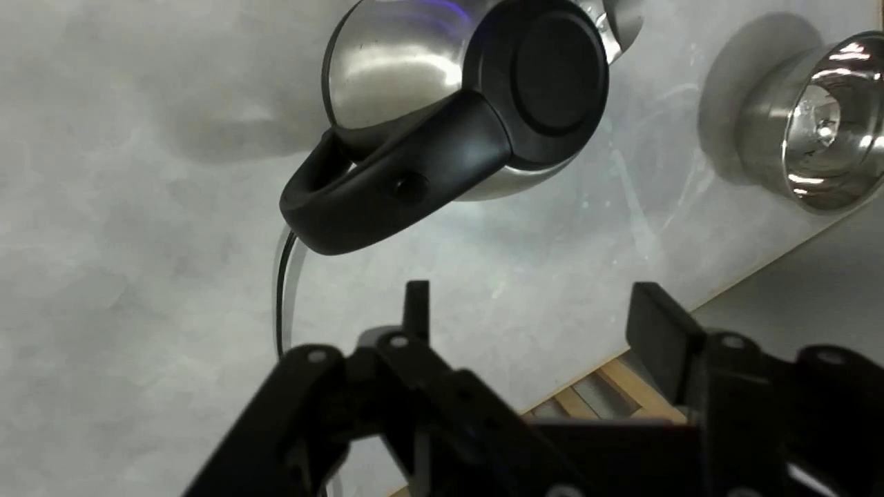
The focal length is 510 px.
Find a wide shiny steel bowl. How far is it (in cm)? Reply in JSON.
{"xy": [766, 124], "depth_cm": 52.4}
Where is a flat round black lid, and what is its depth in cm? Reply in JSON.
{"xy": [539, 83], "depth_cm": 24.8}
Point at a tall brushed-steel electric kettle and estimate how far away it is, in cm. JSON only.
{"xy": [394, 76], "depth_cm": 27.9}
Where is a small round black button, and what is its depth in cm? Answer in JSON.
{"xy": [409, 186], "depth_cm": 23.6}
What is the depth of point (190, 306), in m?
0.45
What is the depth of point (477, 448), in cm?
8.1
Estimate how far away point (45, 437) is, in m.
0.44
